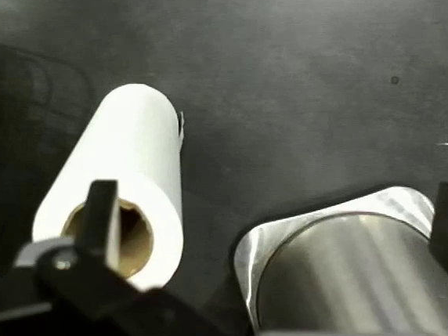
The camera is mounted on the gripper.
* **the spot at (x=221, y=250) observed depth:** 0.48 metres.
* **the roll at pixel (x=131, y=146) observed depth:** 0.27 metres.
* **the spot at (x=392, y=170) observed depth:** 0.47 metres.
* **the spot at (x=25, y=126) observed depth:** 0.43 metres.
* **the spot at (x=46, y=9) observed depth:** 0.41 metres.
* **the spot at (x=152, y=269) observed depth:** 0.25 metres.
